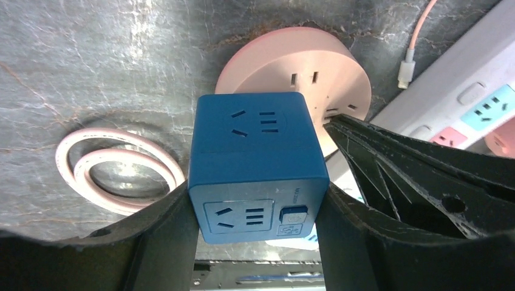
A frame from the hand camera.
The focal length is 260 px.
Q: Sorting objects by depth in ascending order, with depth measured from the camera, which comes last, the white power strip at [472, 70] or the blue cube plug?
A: the white power strip
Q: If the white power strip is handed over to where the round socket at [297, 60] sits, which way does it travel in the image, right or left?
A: left
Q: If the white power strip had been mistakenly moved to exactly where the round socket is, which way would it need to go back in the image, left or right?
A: right
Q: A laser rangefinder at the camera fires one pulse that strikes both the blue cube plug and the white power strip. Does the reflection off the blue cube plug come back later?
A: no
